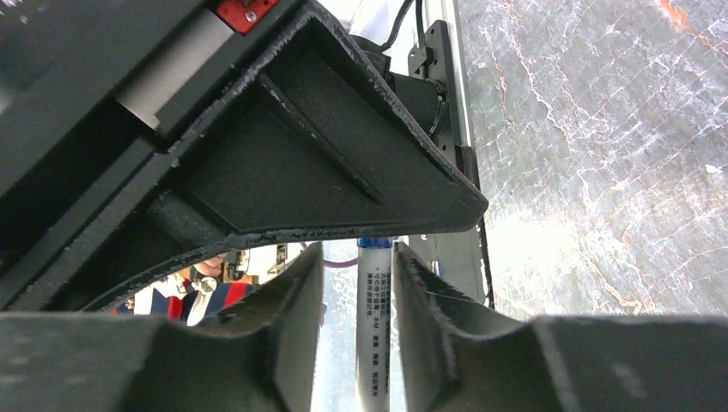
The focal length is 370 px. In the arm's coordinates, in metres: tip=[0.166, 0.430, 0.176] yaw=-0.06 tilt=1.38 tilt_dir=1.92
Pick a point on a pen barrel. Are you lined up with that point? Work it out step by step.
Pen barrel: pixel (373, 325)
Where the gripper would land if lowered vertically: (612, 262)
Offset right in the image ≈ 0.026 m, after correcting for the viewing angle (in raw pixels, the point is left of the landing spot)
Offset up in the image ≈ -0.028 m
Image right, in the arm's axes = (cos(yaw), sin(yaw)) = (cos(-0.06), sin(-0.06)) = (0.998, -0.060)
Image up, in the arm's axes = (-sin(yaw), cos(yaw)) = (0.060, 0.998)
Move = offset right × image right + offset up × image up = 0.026 × (0.998, -0.060) + (-0.028) × (0.060, 0.998) = (0.024, -0.030) m
New position = tip + move = (0.166, 0.430) + (0.024, -0.030) = (0.190, 0.400) m
Distance to move = √(0.024² + (-0.030)²) = 0.038 m
Lined up (within 0.02 m)? 0.038 ≥ 0.02, so no
